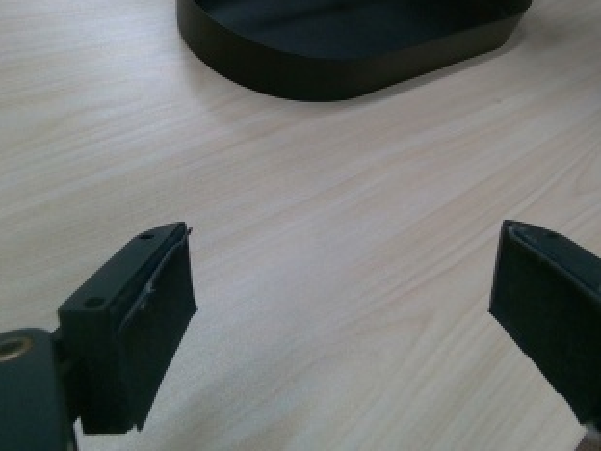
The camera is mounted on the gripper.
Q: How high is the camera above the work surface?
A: approx. 15.5 cm
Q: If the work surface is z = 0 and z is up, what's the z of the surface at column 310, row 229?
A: approx. 0.0 cm
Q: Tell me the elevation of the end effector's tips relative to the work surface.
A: approx. 6.2 cm
